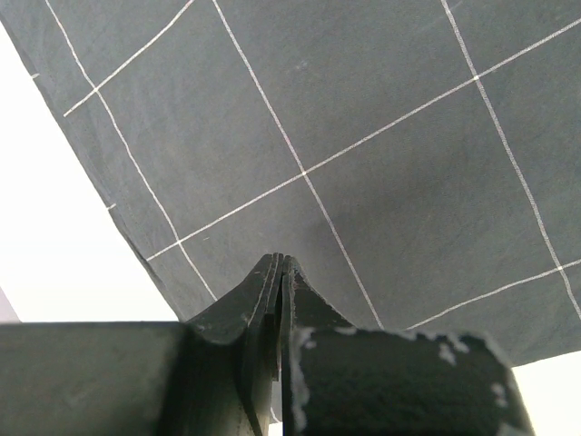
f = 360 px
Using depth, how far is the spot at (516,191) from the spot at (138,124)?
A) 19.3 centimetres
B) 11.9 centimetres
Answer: A)
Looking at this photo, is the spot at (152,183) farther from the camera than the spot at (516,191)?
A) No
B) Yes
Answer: B)
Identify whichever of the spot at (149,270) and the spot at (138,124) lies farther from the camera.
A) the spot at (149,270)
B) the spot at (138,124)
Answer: A)
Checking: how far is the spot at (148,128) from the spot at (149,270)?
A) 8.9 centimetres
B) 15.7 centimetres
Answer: A)
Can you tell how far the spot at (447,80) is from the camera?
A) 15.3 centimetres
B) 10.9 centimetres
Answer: A)
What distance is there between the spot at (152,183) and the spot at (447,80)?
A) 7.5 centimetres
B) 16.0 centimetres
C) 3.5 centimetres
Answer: B)
